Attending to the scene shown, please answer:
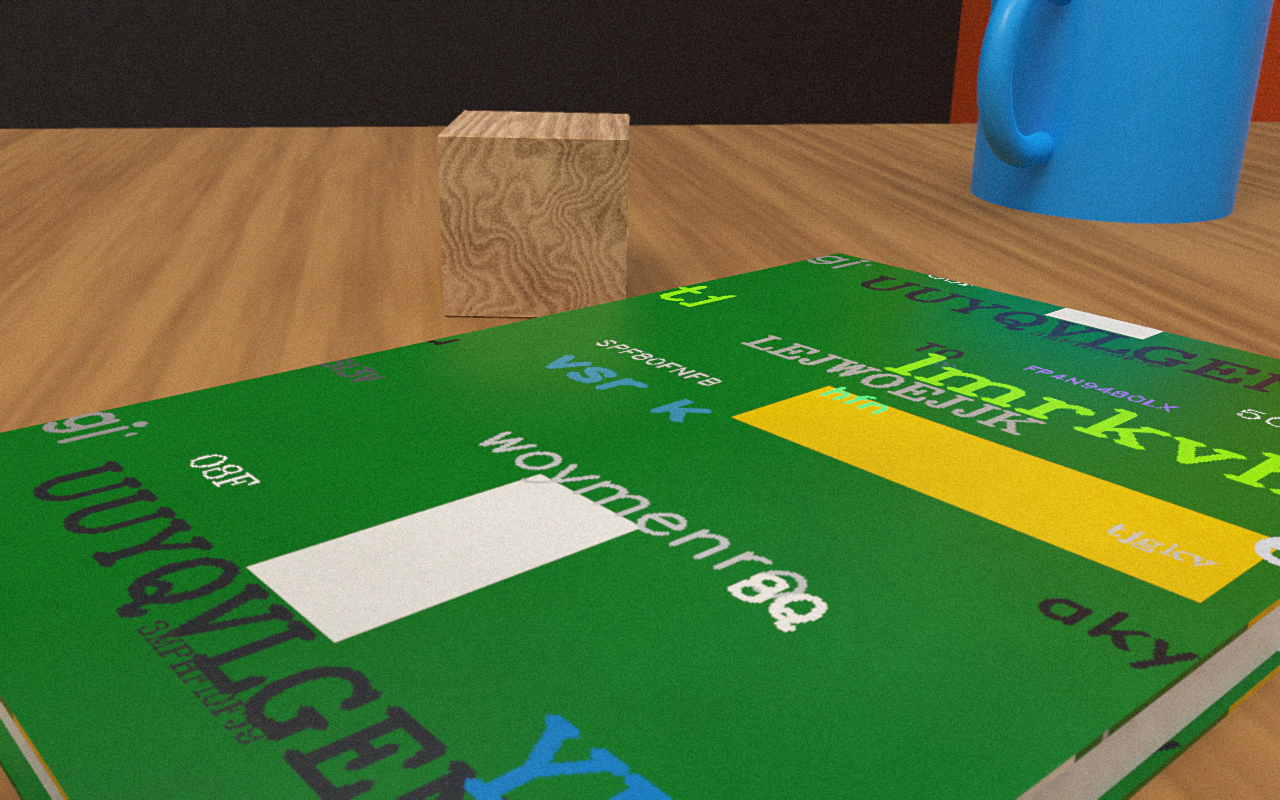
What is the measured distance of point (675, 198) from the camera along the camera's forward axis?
16.02 inches

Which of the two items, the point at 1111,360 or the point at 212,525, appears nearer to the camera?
the point at 212,525

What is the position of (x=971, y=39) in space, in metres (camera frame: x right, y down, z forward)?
(0.978, -1.063, 3.553)

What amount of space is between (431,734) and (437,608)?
0.022 metres

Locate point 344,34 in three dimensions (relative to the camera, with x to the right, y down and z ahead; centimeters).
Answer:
(-66.2, -81.9, 269.8)

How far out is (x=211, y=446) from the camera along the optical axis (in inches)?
6.59

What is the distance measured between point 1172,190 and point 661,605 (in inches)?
12.37

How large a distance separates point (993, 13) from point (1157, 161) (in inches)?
2.86

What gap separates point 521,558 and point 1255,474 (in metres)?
0.102

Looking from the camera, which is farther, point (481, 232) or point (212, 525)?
point (481, 232)

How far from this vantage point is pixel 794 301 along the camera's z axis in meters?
0.244

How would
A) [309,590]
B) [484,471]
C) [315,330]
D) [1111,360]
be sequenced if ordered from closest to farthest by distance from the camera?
[309,590]
[484,471]
[1111,360]
[315,330]

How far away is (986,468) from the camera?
166mm

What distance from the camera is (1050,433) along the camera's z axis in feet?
0.586

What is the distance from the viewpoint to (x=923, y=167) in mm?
479

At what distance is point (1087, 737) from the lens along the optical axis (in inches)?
4.27

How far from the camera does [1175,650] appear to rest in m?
0.123

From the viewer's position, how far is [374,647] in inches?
4.73

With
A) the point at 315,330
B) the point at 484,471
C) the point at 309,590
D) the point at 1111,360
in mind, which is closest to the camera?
the point at 309,590

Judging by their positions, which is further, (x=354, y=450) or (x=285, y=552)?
(x=354, y=450)

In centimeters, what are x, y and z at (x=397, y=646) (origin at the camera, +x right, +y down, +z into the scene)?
(-2.4, 2.5, 12.0)

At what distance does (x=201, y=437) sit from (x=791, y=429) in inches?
3.34

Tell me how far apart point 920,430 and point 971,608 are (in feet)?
0.172
